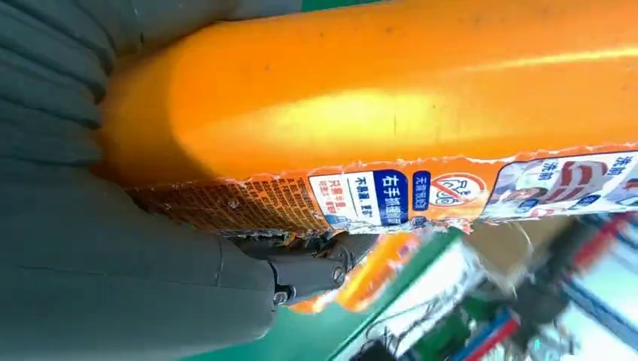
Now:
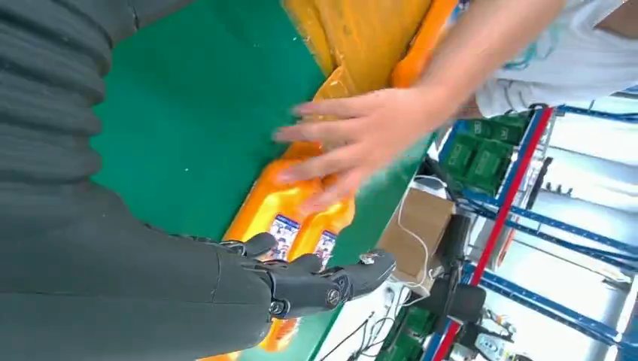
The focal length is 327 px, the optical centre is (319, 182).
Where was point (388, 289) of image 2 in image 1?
[464, 272]
